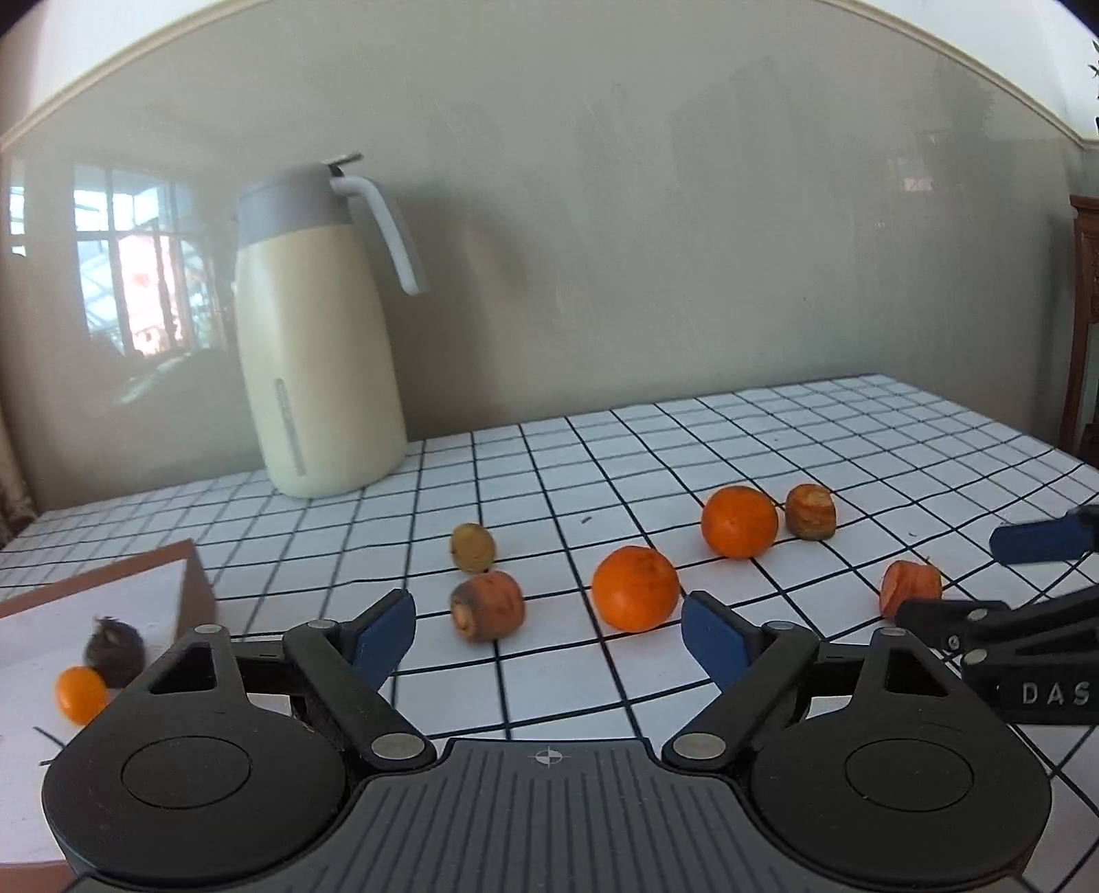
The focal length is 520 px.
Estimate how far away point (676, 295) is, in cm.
53.8
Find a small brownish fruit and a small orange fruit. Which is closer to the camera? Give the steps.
Small brownish fruit: at (810, 510), depth ~ 27.3 cm
Small orange fruit: at (635, 584), depth ~ 21.8 cm
Compare the depths: 21.8 < 27.3
Closer: small orange fruit
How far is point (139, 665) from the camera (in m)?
0.200
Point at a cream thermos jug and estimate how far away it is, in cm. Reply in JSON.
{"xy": [310, 323], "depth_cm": 35.8}
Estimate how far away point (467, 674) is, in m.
0.216
